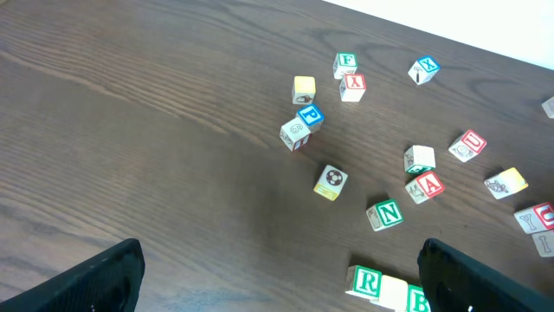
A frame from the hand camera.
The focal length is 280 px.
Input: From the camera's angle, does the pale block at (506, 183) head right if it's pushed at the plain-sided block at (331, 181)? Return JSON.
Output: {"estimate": "no"}
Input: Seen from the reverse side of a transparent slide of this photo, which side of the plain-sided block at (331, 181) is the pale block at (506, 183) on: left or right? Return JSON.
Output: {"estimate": "left"}
